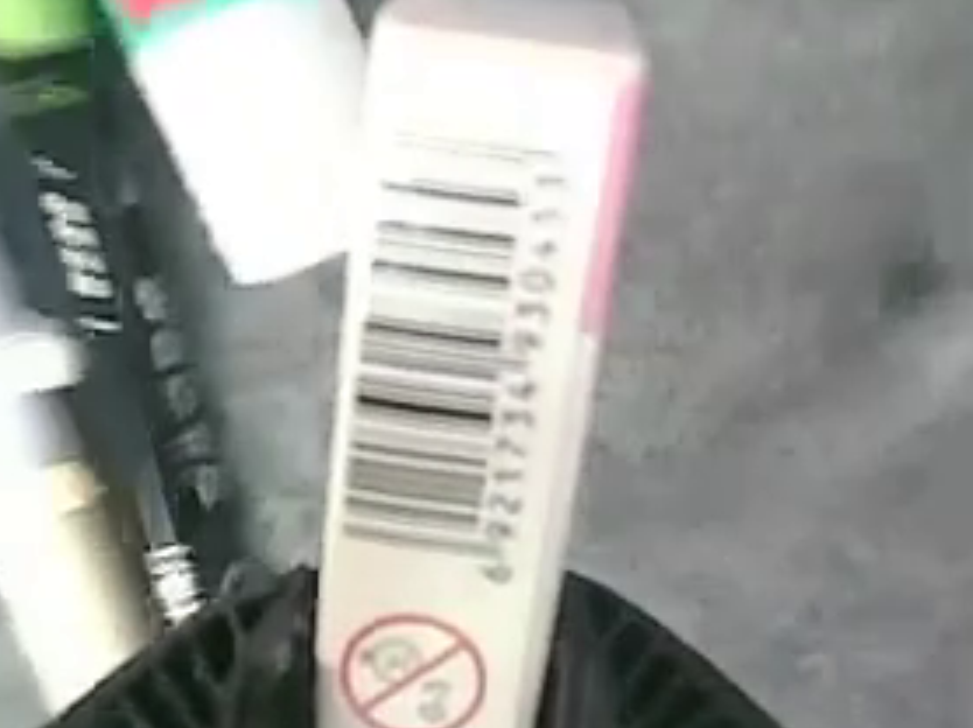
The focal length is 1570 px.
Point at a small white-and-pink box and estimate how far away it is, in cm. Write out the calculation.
Location: (467, 411)
Edges: (337, 407), (587, 440)
Size in pixels = √((587 − 337)² + (440 − 407)²) = 252 px
Actual size ≈ 1.7 cm
Distance = focal length × actual size / size in pixels = 1570 × 1.7 / 252 = 10.6 cm
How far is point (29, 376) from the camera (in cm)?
15.9
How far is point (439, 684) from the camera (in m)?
0.118
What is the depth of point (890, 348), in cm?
16.5
